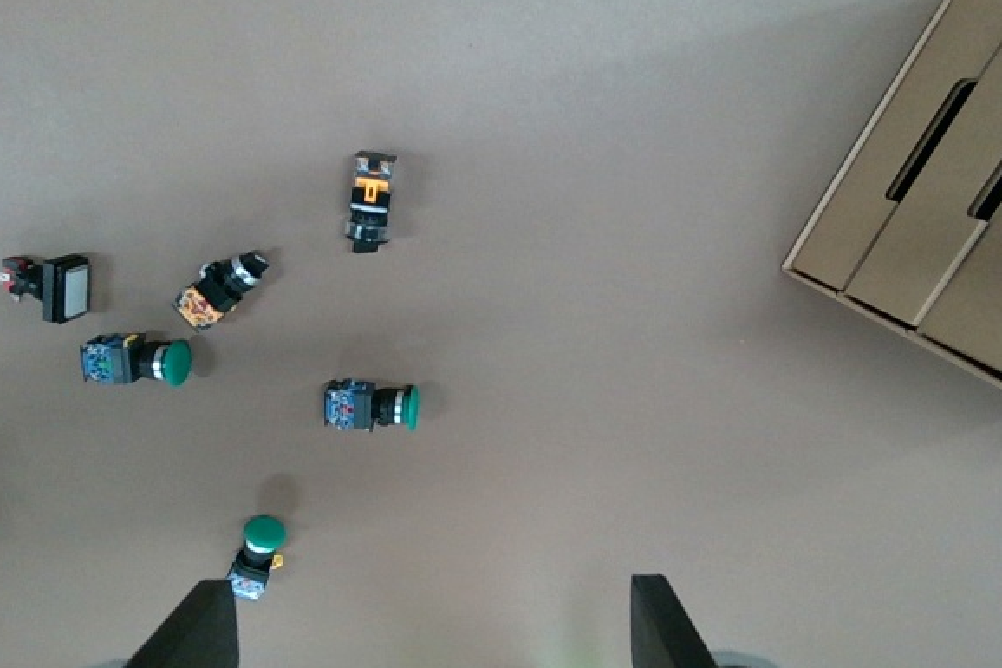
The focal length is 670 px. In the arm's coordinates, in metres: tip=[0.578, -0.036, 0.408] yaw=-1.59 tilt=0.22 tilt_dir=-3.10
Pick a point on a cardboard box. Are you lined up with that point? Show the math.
Cardboard box: pixel (916, 236)
Where the gripper would land: (453, 249)
Gap right in the image ~ 0.302 m
Gap up in the image ~ 0.031 m
Image right, in the arm's axes = (cos(yaw), sin(yaw)) = (cos(-1.59), sin(-1.59)) = (-0.019, -1.000)
Image up, in the arm's axes = (-sin(yaw), cos(yaw)) = (1.000, -0.019)
Move = gap right * image right + gap up * image up = 0.302 * (-0.019, -1.000) + 0.031 * (1.000, -0.019) = (0.025, -0.303) m
Goal = tip + move = (0.578, -0.036) + (0.025, -0.303) = (0.603, -0.339) m
Length of the move = sqrt(0.025**2 + (-0.303)**2) = 0.304 m
Lined up (within 0.02 m)? 0.304 >= 0.02, so no
